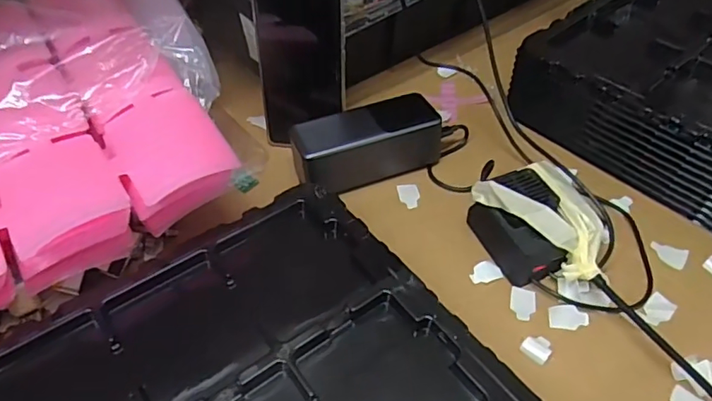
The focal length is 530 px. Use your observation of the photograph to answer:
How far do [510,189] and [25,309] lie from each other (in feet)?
1.19

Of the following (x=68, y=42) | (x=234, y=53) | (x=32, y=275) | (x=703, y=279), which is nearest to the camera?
(x=32, y=275)

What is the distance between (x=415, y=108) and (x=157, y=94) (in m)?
0.22

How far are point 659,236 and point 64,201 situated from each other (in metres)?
0.45

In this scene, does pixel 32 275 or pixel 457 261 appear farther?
pixel 457 261

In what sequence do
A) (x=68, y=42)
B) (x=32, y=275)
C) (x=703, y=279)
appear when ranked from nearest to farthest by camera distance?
1. (x=32, y=275)
2. (x=703, y=279)
3. (x=68, y=42)

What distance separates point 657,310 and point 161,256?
0.39 metres

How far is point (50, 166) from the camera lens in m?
0.38

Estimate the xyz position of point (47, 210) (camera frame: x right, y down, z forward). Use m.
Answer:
(-0.207, 0.006, 0.356)

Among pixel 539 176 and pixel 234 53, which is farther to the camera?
pixel 234 53

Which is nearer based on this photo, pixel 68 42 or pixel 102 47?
pixel 102 47

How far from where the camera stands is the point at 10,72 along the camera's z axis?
1.441 ft

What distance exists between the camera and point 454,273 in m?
0.42

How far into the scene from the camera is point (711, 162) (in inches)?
16.12

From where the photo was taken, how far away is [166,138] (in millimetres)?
400

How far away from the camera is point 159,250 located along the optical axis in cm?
43.9

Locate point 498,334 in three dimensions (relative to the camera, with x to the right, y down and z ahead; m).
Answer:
(0.103, 0.096, 0.382)

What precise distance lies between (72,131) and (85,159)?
32 mm

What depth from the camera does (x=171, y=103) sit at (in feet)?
1.37

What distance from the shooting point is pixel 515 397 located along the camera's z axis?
31.3 centimetres

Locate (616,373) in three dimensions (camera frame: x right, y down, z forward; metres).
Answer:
(0.177, 0.117, 0.359)

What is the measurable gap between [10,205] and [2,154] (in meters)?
0.05

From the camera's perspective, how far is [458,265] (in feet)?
1.39
